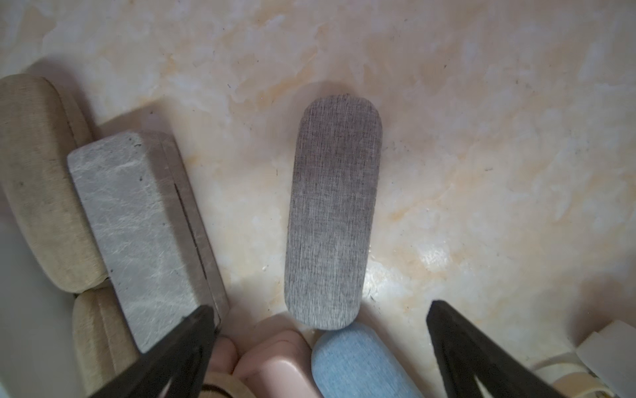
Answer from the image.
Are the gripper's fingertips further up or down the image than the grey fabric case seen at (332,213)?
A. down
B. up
A

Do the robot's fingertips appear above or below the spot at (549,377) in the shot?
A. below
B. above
B

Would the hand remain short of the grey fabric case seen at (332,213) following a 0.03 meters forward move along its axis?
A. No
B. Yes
B

